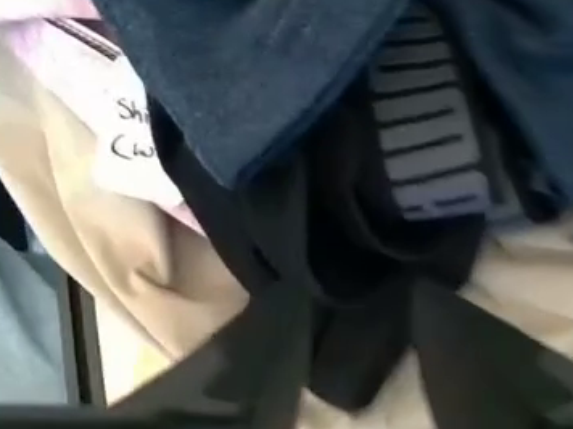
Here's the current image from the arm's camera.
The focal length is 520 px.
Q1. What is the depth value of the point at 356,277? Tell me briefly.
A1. The distance from the camera to the point at 356,277 is 12.0 cm.

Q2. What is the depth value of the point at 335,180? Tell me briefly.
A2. The distance from the camera to the point at 335,180 is 11.3 cm.

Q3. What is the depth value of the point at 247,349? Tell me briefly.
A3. The distance from the camera to the point at 247,349 is 7.2 cm.

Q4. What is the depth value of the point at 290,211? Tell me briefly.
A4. The distance from the camera to the point at 290,211 is 11.3 cm.

